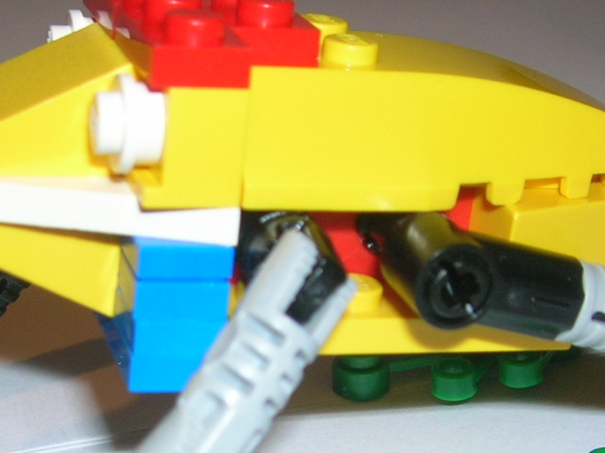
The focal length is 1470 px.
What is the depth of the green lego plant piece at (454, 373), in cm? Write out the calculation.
Endpoints: (333, 361), (576, 354)
True size: about 2.9 cm
Size in the image = sqrt((576 - 333)^2 + (361 - 354)^2) = 243 px
Depth = focal length * true size / size in the image = 1470 * 2.9 / 243 = 17.5 cm
